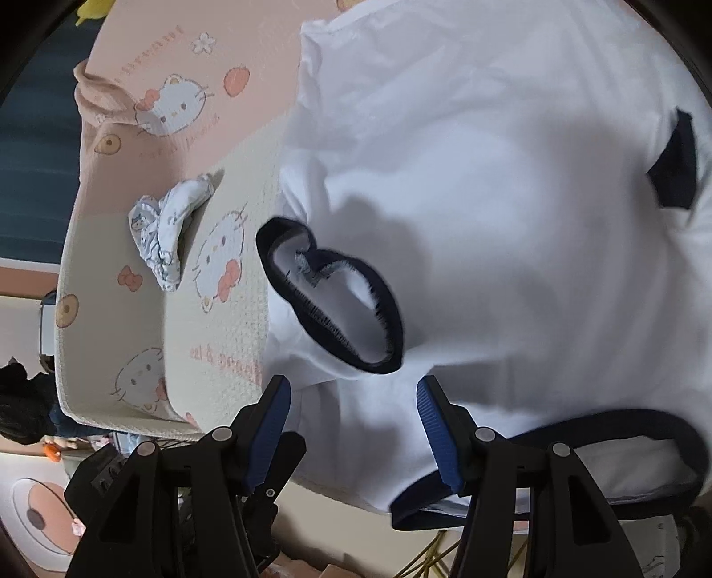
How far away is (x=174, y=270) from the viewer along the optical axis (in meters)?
0.330

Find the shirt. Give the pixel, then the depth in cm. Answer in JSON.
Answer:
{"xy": [511, 178], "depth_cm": 10.6}

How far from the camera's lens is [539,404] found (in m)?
0.094

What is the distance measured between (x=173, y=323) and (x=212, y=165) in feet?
0.814

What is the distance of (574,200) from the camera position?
8.9cm

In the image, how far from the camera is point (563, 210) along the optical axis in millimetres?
93

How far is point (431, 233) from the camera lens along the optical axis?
127 mm

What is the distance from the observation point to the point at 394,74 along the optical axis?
6.07 inches

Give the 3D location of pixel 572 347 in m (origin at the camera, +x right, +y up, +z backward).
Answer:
(0.091, -0.016, -0.089)

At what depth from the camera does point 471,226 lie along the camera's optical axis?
117mm

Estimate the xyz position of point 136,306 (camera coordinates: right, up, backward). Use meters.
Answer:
(-0.382, 0.005, -0.367)

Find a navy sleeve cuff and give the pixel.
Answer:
(329,303)

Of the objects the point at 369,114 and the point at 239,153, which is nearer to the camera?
the point at 369,114

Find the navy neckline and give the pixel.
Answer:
[600,426]

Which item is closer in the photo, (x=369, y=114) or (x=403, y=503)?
(x=403, y=503)

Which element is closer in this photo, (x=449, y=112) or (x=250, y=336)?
(x=449, y=112)

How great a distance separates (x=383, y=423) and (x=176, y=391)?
0.355 metres

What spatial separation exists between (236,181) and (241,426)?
0.293 meters

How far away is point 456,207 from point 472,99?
7.6cm

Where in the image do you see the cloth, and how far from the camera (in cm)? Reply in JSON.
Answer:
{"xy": [169, 230], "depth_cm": 30.1}

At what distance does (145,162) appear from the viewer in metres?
0.367
